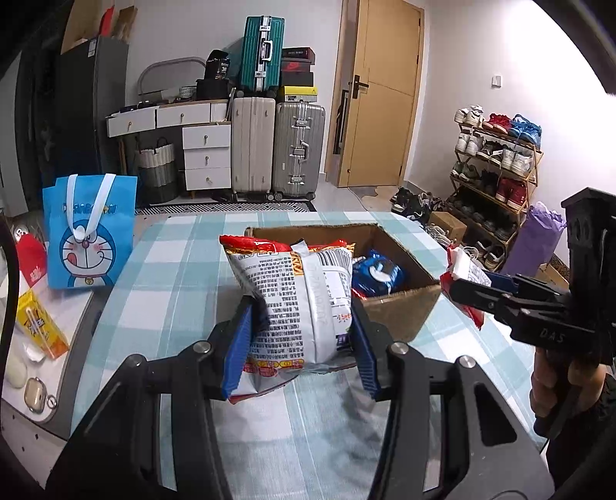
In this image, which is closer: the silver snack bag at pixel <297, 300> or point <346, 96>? the silver snack bag at pixel <297, 300>
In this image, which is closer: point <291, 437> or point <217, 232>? point <291, 437>
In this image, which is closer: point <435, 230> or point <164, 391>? point <164, 391>
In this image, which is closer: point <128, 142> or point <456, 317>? point <456, 317>
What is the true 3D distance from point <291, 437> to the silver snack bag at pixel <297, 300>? approx. 0.19 m
